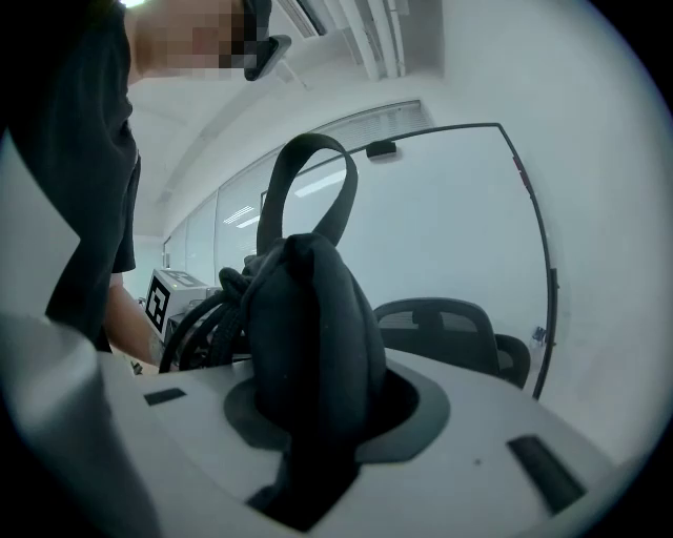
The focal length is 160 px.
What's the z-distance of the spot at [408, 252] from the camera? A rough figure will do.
49 cm
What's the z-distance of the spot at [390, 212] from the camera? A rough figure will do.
52 cm
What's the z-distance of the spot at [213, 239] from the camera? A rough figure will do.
155 cm
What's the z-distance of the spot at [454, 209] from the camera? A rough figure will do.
43 cm
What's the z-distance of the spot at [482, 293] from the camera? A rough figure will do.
39 cm
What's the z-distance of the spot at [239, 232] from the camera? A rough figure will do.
135 cm
